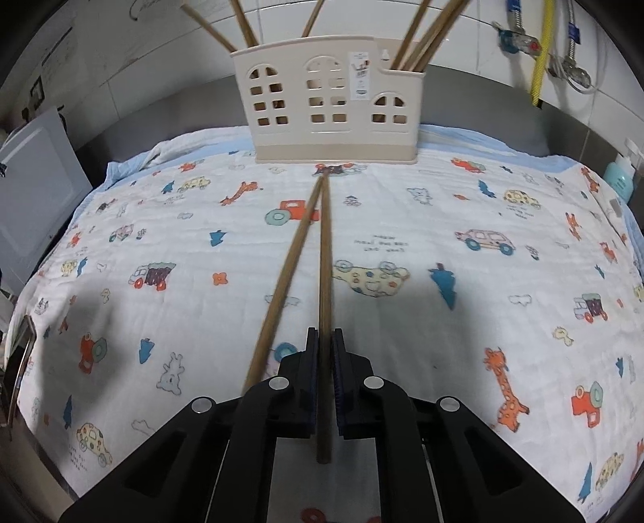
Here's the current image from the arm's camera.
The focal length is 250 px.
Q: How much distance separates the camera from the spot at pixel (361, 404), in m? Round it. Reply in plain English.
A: The spot at pixel (361, 404) appears at a camera distance of 0.07 m.
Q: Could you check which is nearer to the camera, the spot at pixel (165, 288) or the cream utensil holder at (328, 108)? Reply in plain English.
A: Of the spot at pixel (165, 288) and the cream utensil holder at (328, 108), the one in front from the camera's view is the spot at pixel (165, 288).
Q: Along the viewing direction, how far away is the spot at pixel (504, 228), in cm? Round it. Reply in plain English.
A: The spot at pixel (504, 228) appears at a camera distance of 17 cm.
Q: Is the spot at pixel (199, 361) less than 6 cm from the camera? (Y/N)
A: N
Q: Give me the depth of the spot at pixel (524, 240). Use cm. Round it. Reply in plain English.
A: In this image, the depth of the spot at pixel (524, 240) is roughly 16 cm.
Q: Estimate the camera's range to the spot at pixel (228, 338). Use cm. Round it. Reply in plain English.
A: Looking through the camera, the spot at pixel (228, 338) is about 14 cm away.
